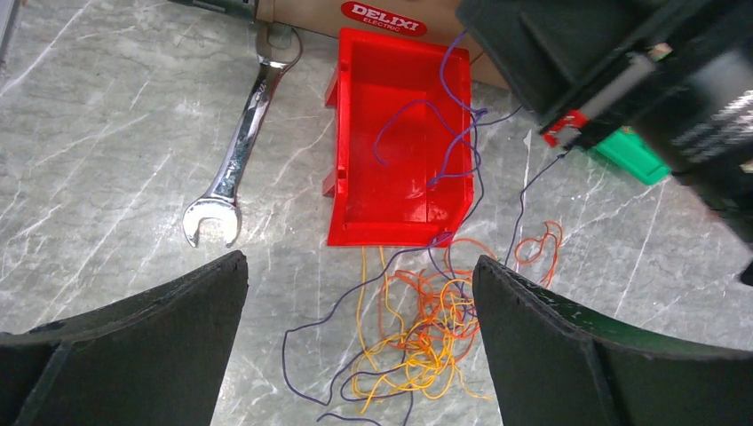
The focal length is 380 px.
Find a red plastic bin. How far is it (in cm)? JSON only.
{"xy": [391, 212], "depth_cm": 39.3}
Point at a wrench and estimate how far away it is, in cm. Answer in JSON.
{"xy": [215, 206], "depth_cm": 34.2}
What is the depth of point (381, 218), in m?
0.39
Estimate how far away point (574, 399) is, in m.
0.07
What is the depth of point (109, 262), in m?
0.32
